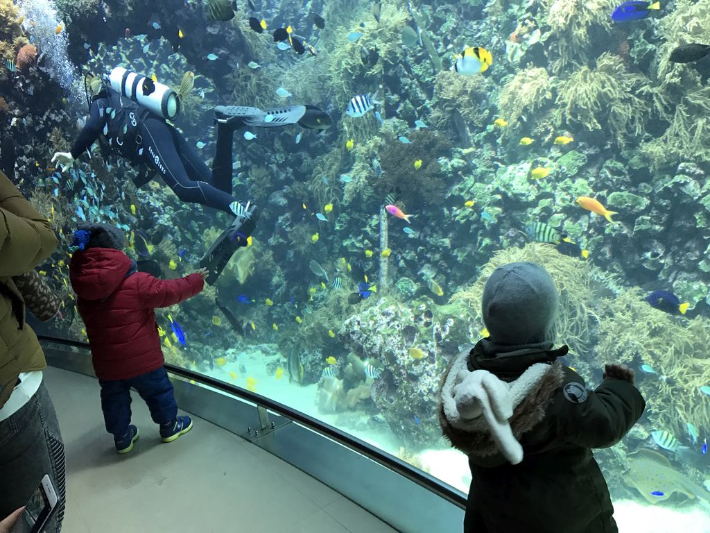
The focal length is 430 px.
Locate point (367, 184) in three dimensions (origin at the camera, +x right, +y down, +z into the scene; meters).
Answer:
(0.20, -1.31, 6.81)

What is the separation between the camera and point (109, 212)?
6520mm

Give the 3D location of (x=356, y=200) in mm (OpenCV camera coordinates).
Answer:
(29, -1095, 7051)

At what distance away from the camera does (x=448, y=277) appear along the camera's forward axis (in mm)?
6547

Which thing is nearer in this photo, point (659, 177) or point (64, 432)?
point (64, 432)

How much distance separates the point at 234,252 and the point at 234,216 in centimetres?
83

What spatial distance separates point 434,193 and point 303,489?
16.4 ft

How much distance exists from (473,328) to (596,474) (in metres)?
4.63

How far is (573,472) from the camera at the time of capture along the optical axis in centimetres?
105

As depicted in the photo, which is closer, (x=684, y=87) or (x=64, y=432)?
(x=64, y=432)

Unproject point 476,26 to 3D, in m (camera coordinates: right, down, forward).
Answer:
(1.92, -3.79, 6.72)

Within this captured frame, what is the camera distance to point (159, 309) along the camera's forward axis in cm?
739

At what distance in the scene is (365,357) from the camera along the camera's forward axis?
20.0ft

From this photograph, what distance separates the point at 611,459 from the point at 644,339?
143 centimetres

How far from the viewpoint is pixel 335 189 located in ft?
23.8

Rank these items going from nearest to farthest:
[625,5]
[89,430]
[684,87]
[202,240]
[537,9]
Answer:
[89,430] → [625,5] → [684,87] → [537,9] → [202,240]

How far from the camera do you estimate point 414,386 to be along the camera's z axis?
571 cm

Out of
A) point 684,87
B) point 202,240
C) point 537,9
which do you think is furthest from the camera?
point 202,240

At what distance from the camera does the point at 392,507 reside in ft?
6.50

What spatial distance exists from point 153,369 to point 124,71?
504 centimetres

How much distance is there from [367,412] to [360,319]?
5.20ft

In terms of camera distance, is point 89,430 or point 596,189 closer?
point 89,430

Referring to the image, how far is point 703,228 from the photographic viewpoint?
4777mm
